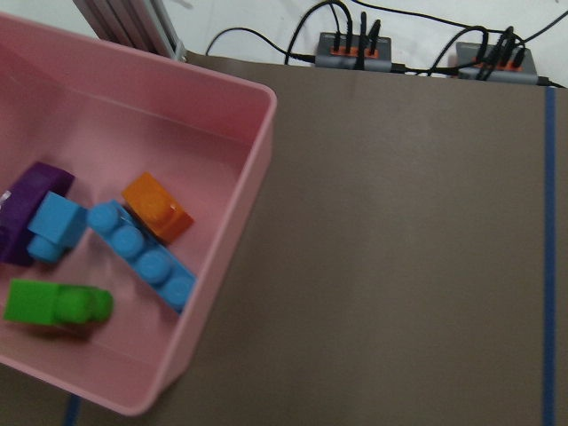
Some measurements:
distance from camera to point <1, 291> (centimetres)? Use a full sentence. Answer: Point <1, 291> has a depth from the camera of 37.4 cm.
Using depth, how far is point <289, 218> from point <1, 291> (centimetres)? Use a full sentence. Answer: The distance of point <289, 218> from point <1, 291> is about 27.2 cm.
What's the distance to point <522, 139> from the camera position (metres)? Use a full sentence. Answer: Seen from the camera, point <522, 139> lies at a depth of 0.395 m.
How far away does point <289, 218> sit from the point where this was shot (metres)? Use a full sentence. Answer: Measured from the camera, point <289, 218> is 0.383 m away.
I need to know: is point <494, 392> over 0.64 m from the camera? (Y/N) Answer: N
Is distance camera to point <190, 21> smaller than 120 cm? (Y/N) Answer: Y
